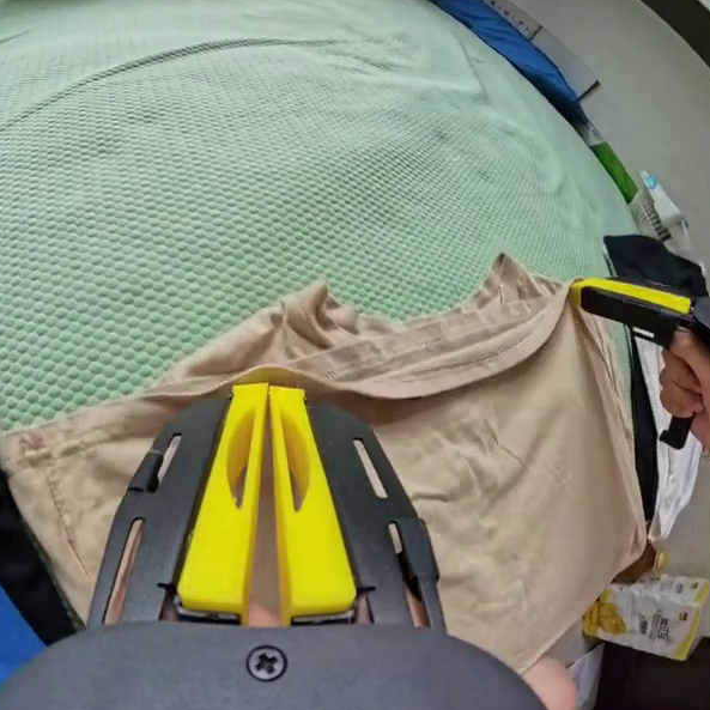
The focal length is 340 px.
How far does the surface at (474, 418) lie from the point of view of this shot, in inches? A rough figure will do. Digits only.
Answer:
10
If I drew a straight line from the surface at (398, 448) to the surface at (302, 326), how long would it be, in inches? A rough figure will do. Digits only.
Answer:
4
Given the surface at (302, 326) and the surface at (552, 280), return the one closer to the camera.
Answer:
surface at (302, 326)
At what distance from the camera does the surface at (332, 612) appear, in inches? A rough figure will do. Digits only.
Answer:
2
